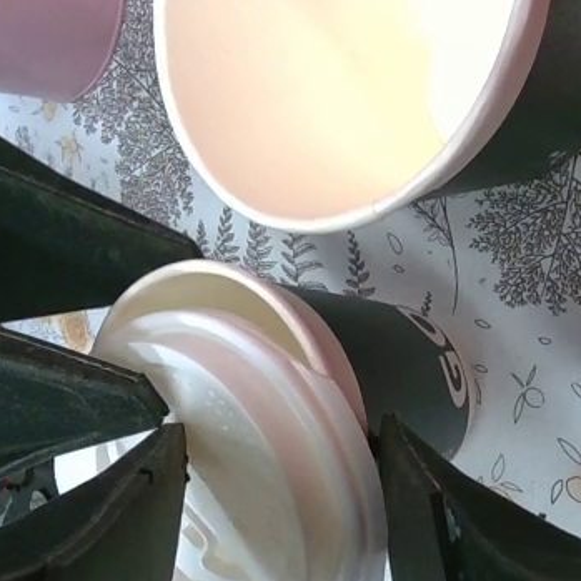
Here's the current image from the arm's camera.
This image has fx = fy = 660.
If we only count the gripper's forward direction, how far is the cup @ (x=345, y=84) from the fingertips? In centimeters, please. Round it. 10
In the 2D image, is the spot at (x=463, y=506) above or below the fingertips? below
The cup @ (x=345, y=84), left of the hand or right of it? right
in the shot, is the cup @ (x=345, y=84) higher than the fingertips yes
